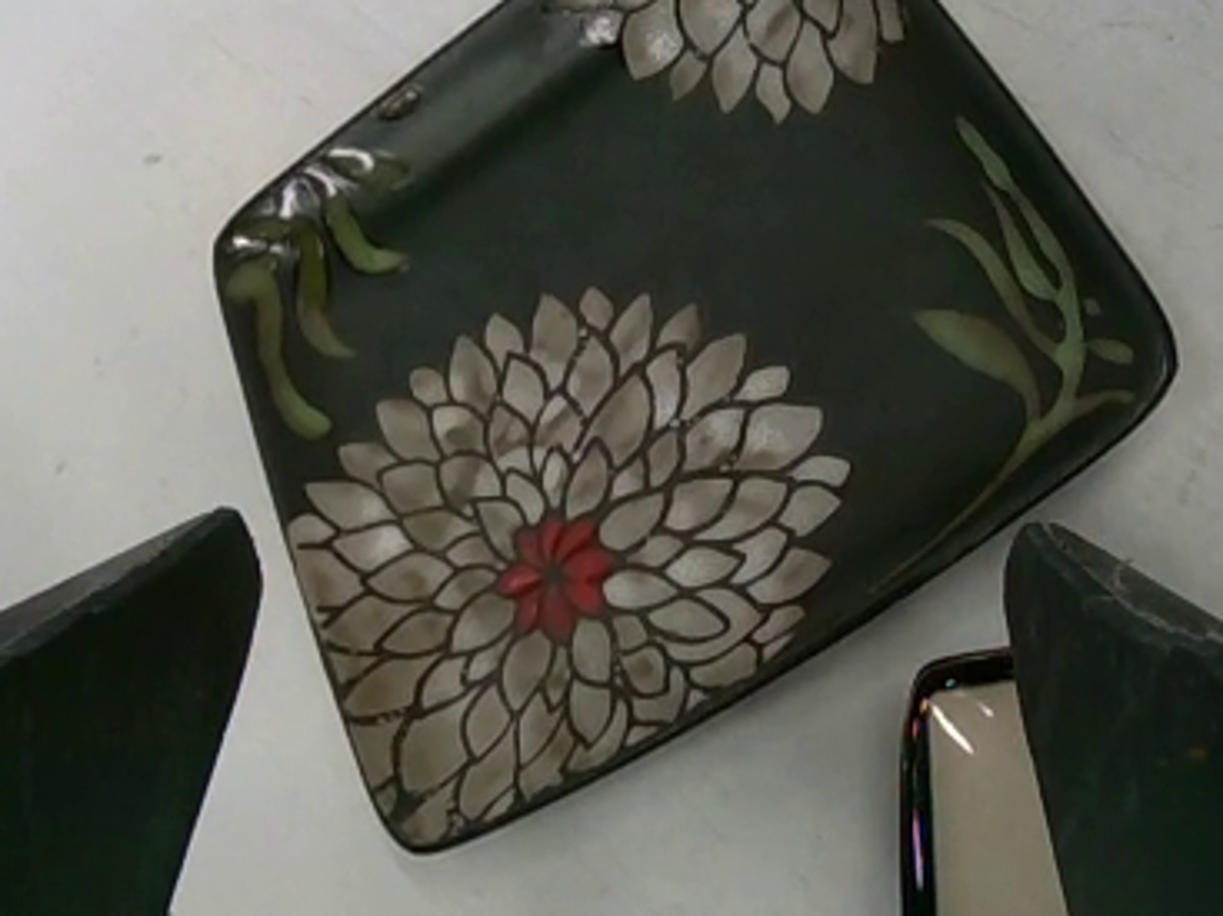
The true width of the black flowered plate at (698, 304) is 19.3 centimetres.
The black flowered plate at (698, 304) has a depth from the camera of 30.9 centimetres.
